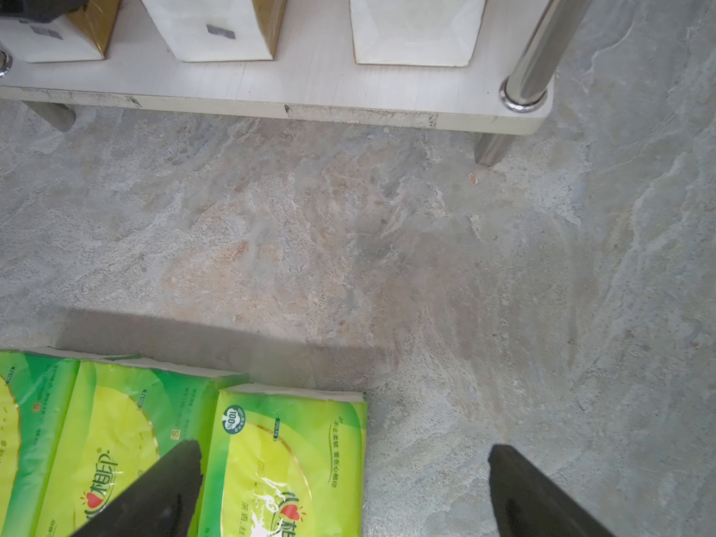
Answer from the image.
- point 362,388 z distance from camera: 24 cm.
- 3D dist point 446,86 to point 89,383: 32 cm.
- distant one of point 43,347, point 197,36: Point 43,347.
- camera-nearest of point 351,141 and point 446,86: Point 446,86.
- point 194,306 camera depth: 27 cm.
